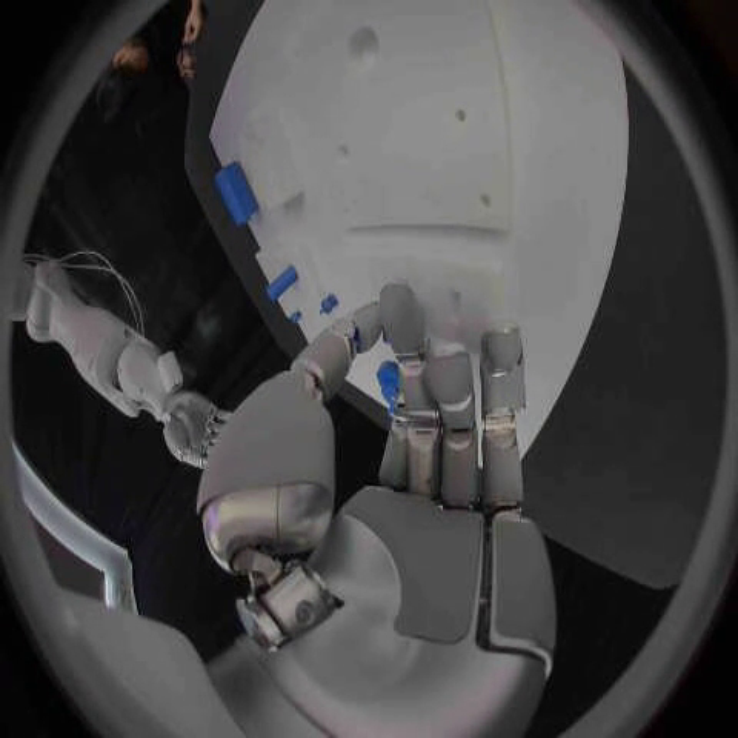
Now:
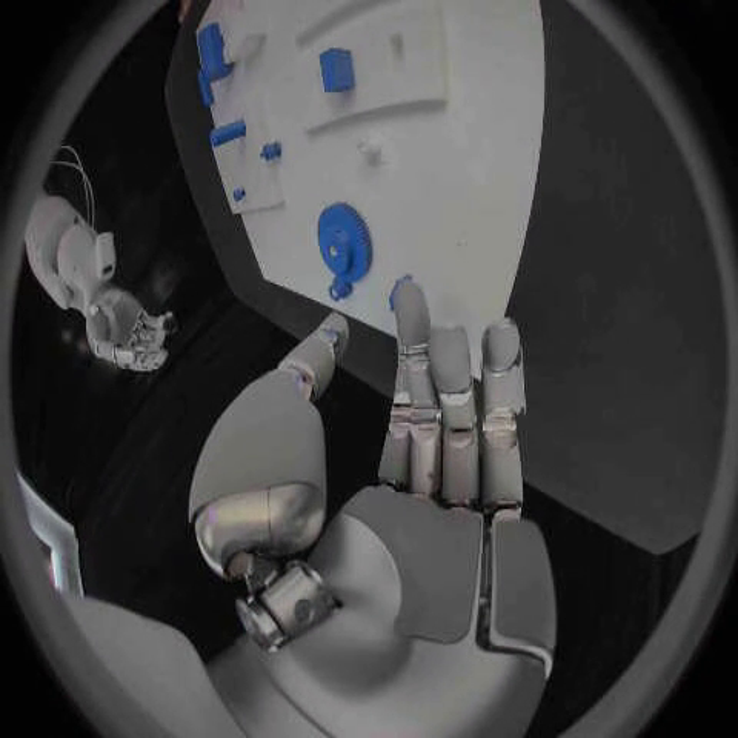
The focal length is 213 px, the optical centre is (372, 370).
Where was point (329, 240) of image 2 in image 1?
[390, 391]
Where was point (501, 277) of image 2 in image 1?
[524, 439]
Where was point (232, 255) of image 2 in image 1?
[281, 326]
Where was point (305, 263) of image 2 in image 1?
[362, 374]
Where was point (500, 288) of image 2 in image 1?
[522, 444]
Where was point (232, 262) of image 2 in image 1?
[281, 329]
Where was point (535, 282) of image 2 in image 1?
[549, 443]
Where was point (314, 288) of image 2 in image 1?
[370, 390]
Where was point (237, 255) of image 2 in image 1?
[287, 329]
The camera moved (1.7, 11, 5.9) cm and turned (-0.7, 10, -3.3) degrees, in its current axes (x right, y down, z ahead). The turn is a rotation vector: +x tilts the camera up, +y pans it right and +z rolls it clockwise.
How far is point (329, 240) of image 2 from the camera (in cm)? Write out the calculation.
In image 1: (390, 391)
Lens distortion: too large to triangulate
Depth by eye ≈ 17.6 cm
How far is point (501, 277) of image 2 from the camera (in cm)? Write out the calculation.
In image 1: (524, 439)
Lens distortion: too large to triangulate
Depth by eye ≈ 12.8 cm
